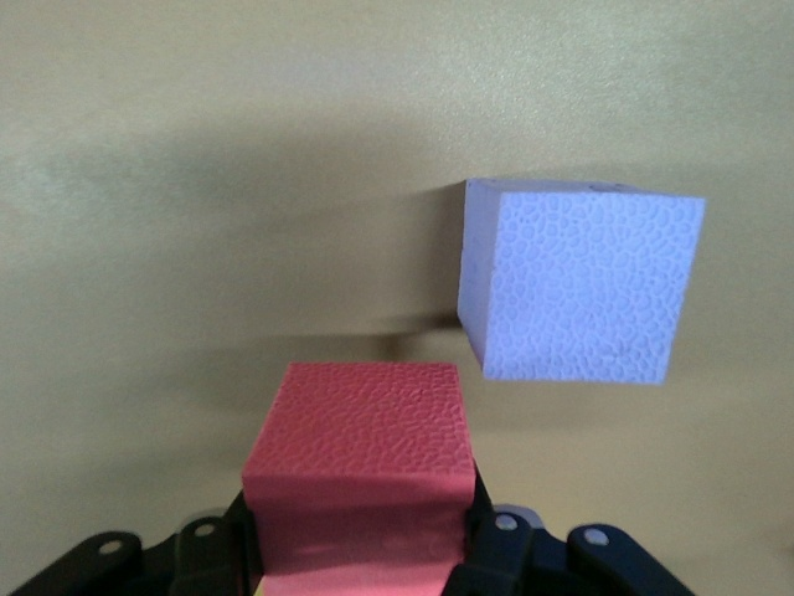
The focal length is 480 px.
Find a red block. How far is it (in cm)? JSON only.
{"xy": [360, 468], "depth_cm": 11.8}
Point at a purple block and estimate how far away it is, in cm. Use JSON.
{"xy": [575, 267], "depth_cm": 14.0}
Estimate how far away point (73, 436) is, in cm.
23.3
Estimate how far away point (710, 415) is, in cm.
22.6
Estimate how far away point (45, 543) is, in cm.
25.5
